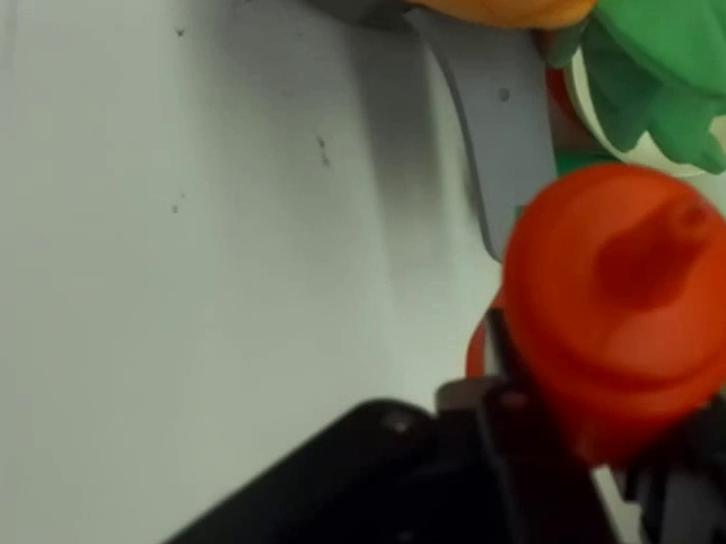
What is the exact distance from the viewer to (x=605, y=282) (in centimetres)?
11.2

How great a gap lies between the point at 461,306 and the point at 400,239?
0.115ft

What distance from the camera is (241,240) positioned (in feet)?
0.95

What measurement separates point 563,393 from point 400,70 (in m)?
0.20

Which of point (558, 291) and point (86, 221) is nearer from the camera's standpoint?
point (558, 291)

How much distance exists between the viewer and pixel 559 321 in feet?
0.37

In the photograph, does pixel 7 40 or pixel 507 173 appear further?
pixel 7 40

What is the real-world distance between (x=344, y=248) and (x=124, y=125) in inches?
3.35

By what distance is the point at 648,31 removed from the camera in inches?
7.63

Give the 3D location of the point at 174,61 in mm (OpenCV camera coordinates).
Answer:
(-62, -70, 276)

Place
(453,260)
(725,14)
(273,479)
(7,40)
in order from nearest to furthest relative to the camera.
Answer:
(273,479)
(725,14)
(7,40)
(453,260)

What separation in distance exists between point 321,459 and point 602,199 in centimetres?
5.3

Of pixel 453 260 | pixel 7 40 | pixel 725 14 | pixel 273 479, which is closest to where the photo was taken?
pixel 273 479

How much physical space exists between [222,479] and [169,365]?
1.82 inches

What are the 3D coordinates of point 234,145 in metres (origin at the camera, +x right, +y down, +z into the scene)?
(-0.044, -0.043, 0.284)

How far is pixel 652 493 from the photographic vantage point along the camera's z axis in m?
0.13

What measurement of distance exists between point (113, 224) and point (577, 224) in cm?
20.0

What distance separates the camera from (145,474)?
0.966ft

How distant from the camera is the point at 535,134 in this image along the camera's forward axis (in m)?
0.23

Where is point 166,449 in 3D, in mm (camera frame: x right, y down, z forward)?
(-69, 62, 295)

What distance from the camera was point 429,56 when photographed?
294 mm

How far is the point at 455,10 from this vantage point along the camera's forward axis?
0.634 feet

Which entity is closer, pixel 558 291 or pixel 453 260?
pixel 558 291
